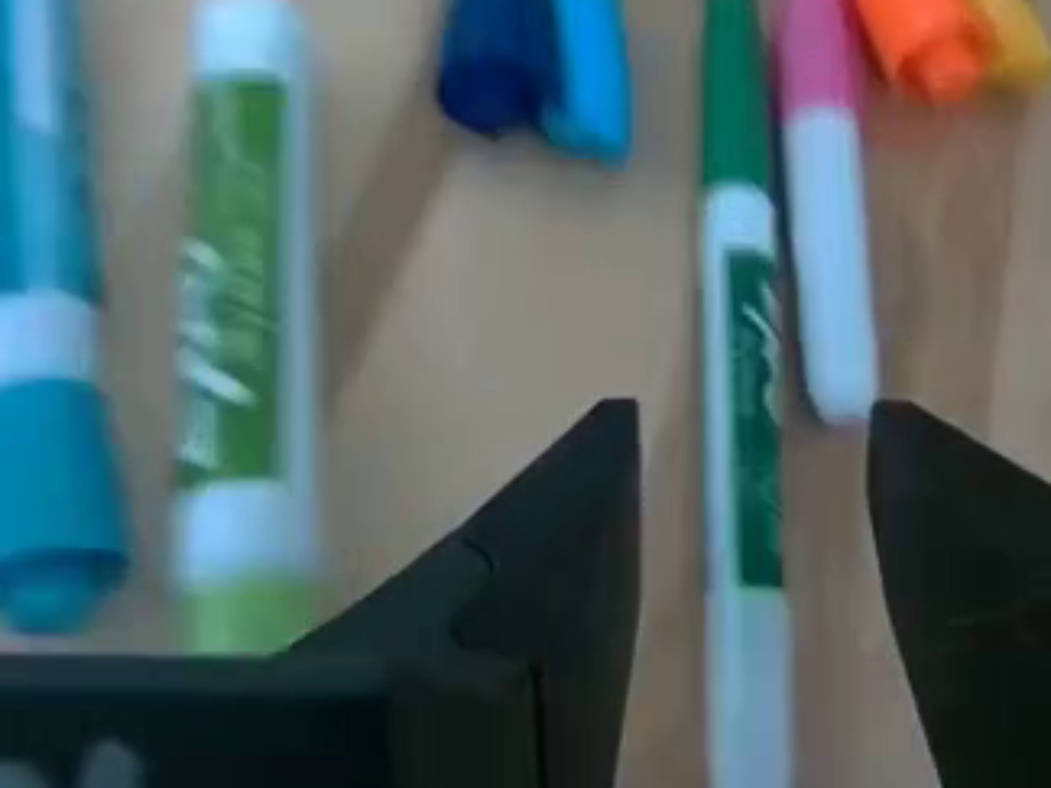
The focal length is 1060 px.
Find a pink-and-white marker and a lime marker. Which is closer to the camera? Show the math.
Pink-and-white marker: at (822, 222), depth ≈ 15.7 cm
Lime marker: at (238, 316), depth ≈ 13.3 cm
Compare the depths: 13.3 < 15.7
Closer: lime marker
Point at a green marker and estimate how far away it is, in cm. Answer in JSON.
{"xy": [744, 445], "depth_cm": 13.6}
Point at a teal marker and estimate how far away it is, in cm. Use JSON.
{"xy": [27, 316], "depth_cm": 13.2}
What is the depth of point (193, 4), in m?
0.184
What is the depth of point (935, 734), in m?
0.087
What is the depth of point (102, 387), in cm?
13.5
